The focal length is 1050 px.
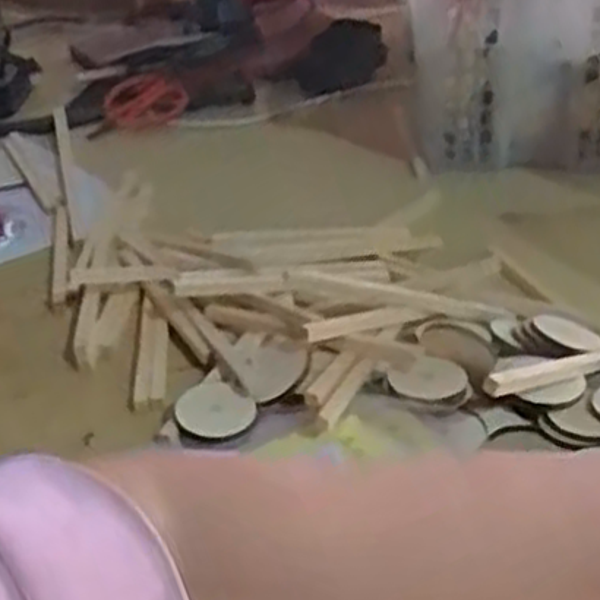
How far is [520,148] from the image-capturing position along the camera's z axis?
0.878 metres

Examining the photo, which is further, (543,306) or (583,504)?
(543,306)

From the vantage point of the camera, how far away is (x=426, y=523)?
0.995 feet

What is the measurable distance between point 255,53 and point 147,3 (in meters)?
0.254

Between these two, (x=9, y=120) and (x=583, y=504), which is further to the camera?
(x=9, y=120)

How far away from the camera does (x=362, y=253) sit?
0.723 metres

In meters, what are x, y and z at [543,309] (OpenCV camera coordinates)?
(0.149, 0.006, 0.641)

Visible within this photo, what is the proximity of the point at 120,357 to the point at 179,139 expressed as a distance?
1.174 feet

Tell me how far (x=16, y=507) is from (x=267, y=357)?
370mm

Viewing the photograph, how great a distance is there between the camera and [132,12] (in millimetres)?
1238

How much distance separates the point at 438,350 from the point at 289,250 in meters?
0.158

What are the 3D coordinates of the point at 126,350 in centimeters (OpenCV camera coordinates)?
(-10.5, 3.1, 64.2)

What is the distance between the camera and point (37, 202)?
0.840 m

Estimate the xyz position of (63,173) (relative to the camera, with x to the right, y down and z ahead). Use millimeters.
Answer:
(-195, -104, 887)

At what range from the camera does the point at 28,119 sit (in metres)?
1.000

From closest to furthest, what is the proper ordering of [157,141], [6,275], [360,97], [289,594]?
[289,594], [6,275], [157,141], [360,97]

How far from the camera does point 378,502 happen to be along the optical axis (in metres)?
0.298

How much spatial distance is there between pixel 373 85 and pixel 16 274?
45.5cm

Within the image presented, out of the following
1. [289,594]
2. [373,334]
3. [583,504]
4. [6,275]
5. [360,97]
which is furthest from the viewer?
[360,97]

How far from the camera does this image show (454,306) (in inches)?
25.34

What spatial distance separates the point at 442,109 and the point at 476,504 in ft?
1.948

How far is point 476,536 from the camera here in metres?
0.312
